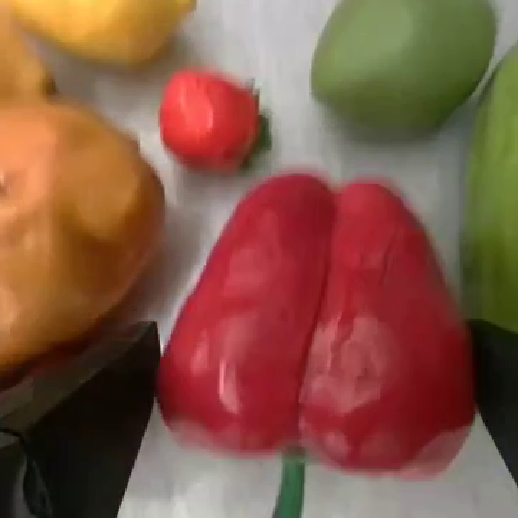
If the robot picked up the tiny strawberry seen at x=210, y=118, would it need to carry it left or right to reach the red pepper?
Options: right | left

right

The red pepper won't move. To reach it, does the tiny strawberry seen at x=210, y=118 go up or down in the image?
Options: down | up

down

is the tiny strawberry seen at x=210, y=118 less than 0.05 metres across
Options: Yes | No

Yes

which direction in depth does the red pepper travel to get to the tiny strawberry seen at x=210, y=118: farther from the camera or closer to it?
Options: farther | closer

farther

